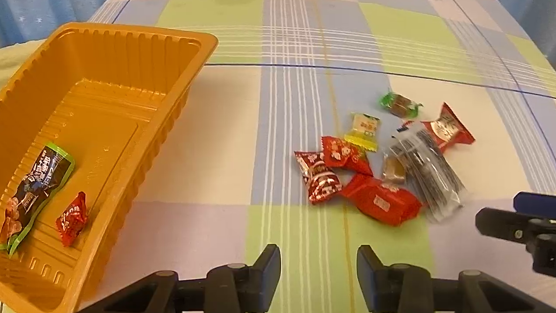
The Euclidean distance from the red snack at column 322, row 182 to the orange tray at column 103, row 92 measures 26 cm.
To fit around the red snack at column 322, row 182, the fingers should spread 2 cm.
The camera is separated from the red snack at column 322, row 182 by 26 cm.
